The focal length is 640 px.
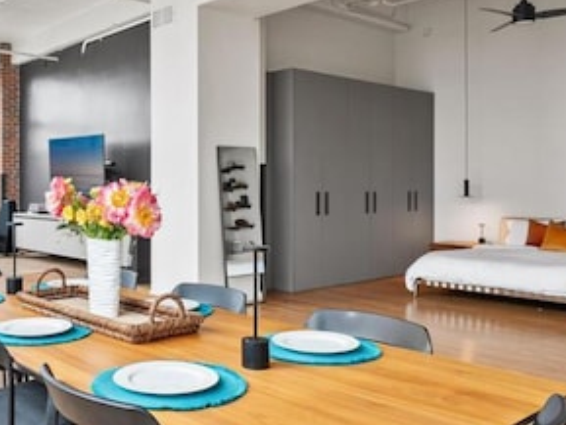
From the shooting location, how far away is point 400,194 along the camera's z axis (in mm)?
8767

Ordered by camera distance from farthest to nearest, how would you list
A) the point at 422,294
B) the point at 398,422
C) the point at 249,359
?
1. the point at 422,294
2. the point at 249,359
3. the point at 398,422

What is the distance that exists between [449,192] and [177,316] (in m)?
7.52

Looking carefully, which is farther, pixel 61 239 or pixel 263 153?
pixel 61 239

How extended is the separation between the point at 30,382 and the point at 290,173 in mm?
4970

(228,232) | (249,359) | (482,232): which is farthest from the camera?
(482,232)

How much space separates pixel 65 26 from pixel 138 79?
212 cm

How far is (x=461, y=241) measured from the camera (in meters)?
9.13

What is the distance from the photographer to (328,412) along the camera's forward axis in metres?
1.53

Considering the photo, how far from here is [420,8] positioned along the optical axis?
9.32 metres

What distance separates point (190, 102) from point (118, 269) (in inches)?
152

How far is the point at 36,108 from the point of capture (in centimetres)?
1019

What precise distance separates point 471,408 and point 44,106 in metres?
9.69

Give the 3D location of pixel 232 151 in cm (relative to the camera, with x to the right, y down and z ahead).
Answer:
(-51, -59, 620)

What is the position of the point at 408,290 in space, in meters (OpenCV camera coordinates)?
(1.33, 0.86, 7.60)

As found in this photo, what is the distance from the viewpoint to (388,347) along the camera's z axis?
2144 millimetres

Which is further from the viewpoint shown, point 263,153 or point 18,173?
point 18,173

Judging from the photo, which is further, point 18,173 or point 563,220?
point 18,173

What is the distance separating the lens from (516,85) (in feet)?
28.5

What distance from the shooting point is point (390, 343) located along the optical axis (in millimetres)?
2332

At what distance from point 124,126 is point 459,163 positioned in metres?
4.50

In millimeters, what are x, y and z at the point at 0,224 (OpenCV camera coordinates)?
(-4493, 195, 9661)

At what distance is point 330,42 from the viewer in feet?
27.7
